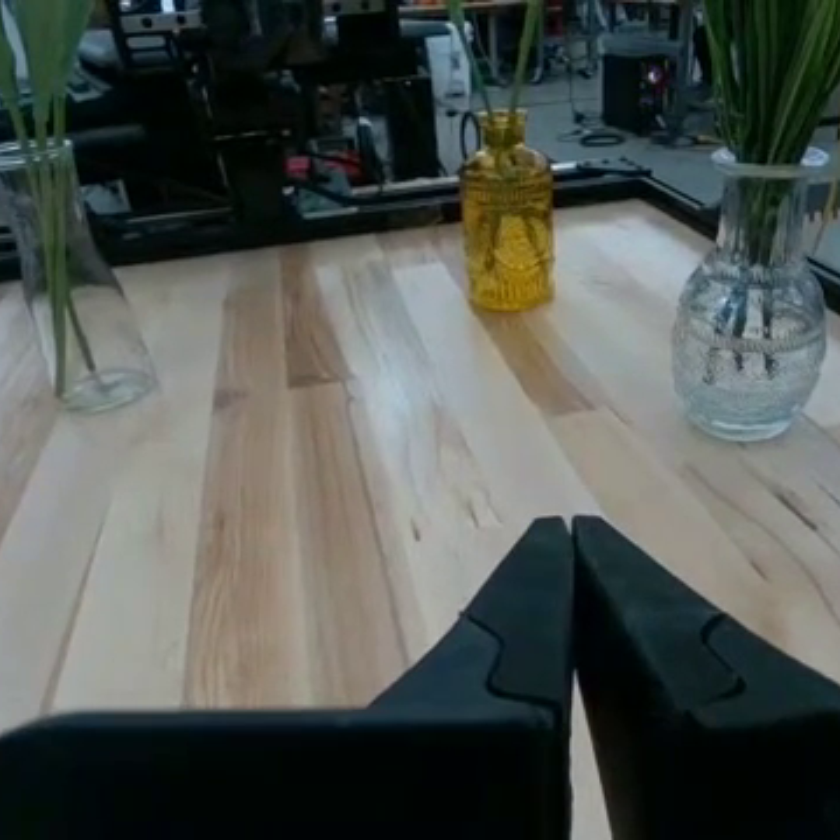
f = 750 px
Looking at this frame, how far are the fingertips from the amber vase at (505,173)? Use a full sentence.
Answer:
The distance from the fingertips to the amber vase at (505,173) is 43.9cm.
